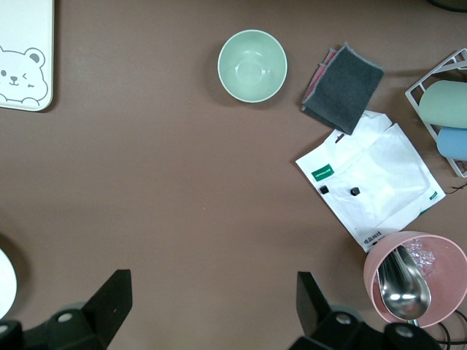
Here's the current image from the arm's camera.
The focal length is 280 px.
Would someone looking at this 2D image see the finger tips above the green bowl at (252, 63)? no
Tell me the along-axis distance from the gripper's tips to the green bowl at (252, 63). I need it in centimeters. 38.6 centimeters
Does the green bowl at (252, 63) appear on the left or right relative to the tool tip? right
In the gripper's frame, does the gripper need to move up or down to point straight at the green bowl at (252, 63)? up
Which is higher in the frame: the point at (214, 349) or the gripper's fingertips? the gripper's fingertips
